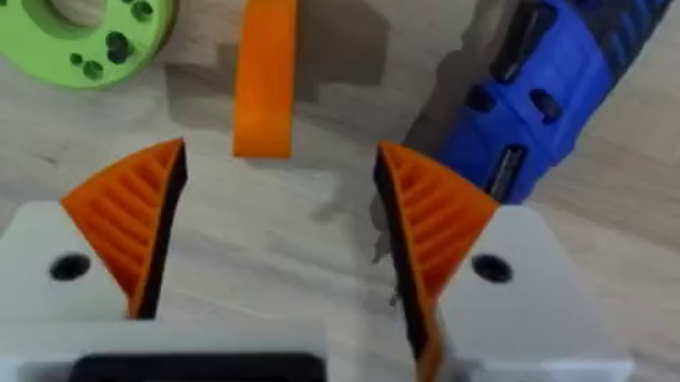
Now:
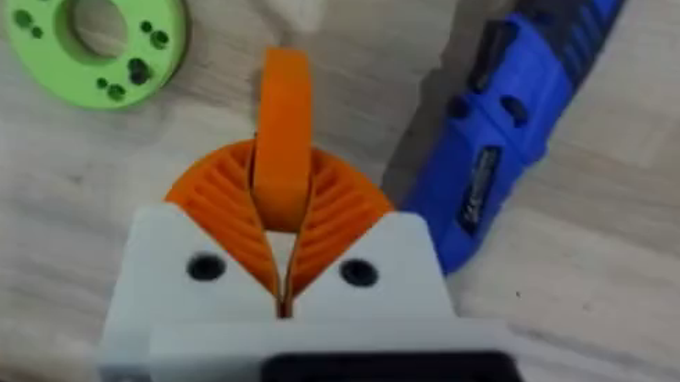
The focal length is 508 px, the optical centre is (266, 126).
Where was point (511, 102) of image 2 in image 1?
[542, 97]
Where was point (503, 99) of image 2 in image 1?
[533, 93]
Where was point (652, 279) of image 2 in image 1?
[668, 279]
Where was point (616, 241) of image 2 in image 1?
[635, 239]
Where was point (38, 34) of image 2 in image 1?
[1, 0]
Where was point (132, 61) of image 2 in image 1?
[111, 35]
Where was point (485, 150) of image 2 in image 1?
[508, 149]
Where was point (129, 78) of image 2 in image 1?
[107, 54]
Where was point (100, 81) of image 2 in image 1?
[74, 56]
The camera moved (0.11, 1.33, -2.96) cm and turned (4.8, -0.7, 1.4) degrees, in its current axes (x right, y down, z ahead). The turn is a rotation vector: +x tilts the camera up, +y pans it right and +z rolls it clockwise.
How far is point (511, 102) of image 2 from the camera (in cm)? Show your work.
In image 1: (542, 97)
Lens distortion: small
Without the rotation = (542, 97) rotated by (-4.8, 0.7, -1.4) degrees = (549, 133)
Parallax in x = 549 - 511 = 38 px
Pixels from centre = 549 - 266 = 283 px
Depth = (focal length * move right - pixels from centre * move ahead) / parallax = (508 * 0.11 - 283 * (-2.96)) / 38 = (55.88 - (-837.68)) / 38 = 893.56 / 38 = 23.5 cm
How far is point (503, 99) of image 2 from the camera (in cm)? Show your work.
In image 1: (533, 93)
Lens distortion: small
Without the rotation = (533, 93) rotated by (-4.8, 0.7, -1.4) degrees = (540, 129)
Parallax in x = 540 - 503 = 37 px
Pixels from centre = 540 - 266 = 274 px
Depth = (focal length * move right - pixels from centre * move ahead) / parallax = (508 * 0.11 - 274 * (-2.96)) / 37 = (55.88 - (-811.04)) / 37 = 866.92 / 37 = 23.4 cm
